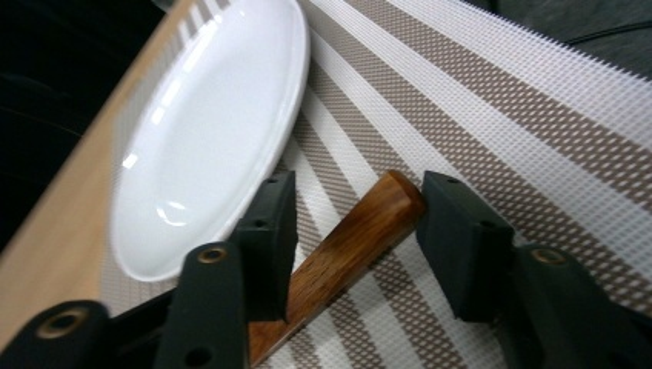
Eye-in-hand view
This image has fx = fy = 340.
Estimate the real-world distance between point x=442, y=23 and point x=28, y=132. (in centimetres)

~158.5 centimetres

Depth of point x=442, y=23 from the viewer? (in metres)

~0.136 metres

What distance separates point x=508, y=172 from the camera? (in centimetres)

~10.0 centimetres

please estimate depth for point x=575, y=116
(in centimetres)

~9.3 centimetres

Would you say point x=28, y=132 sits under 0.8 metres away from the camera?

No

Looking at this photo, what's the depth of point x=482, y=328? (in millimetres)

~90 millimetres

